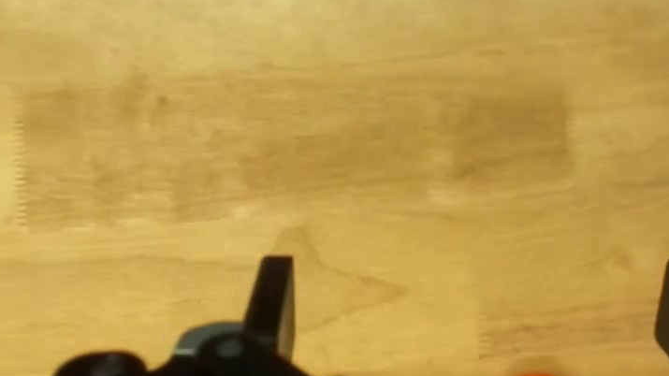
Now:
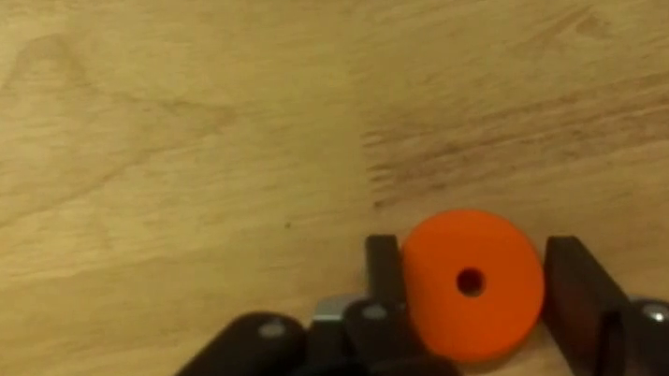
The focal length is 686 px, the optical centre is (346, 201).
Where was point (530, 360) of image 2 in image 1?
out of view
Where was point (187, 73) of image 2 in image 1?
[377, 261]
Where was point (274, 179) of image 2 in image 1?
[423, 334]
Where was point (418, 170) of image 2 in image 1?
[506, 339]
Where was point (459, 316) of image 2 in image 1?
out of view
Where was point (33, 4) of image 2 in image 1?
[287, 204]
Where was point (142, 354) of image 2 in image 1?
out of view
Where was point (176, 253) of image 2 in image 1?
[365, 371]
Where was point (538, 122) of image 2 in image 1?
[580, 318]
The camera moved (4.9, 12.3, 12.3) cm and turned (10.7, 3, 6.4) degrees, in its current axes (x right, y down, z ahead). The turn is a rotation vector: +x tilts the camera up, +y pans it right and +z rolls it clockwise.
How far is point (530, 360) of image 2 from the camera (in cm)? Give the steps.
Same point in image 1: out of view, so can't triangulate
Depth ≈ 17.0 cm
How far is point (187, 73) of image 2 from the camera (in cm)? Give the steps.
Same point in image 1: (377, 261)
Lens distortion: small
Without the rotation = (377, 261) rotated by (-10.7, -3, -6.4) degrees = (356, 391)
Disparity in y = 391 − 73 = 318 px
Pixels from centre = 391 − 201 = 190 px
Depth = (focal length × move down − pixels from centre × move ahead) ÷ disparity = (686 × 12.3 − 190 × 12.3) ÷ 318 = (8437.8 − 2337) ÷ 318 = 6100.8 ÷ 318 = 19.2 cm
